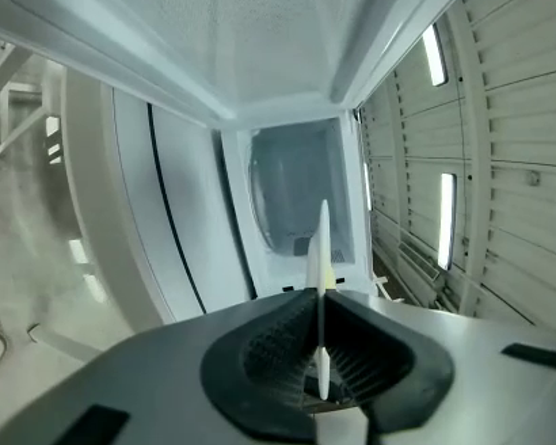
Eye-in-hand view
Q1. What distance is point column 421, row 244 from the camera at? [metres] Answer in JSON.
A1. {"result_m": 2.991}

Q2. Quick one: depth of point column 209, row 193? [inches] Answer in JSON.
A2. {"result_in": 12.4}

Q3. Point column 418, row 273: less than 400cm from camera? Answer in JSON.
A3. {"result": true}

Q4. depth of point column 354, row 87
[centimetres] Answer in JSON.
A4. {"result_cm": 19.2}

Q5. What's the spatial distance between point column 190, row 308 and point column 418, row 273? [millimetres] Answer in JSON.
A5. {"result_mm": 3623}

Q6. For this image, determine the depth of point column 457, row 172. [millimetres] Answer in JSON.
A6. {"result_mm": 1835}

